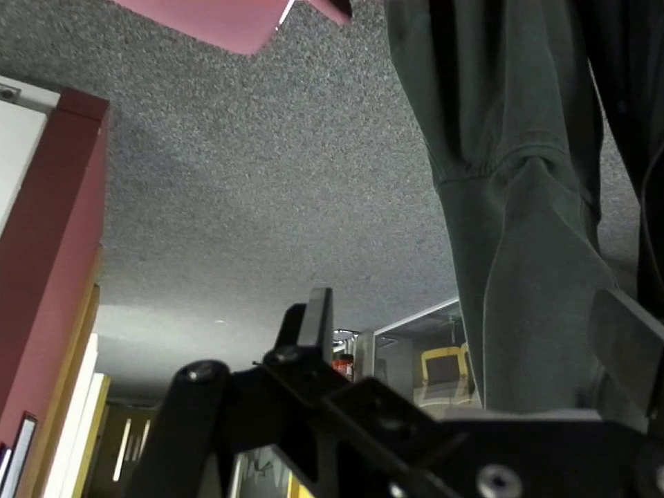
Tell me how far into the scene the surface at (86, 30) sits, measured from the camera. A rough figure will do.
1.8 meters.

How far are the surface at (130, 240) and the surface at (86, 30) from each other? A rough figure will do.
1.7 meters.

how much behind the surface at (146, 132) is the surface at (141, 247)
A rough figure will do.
1.1 meters.

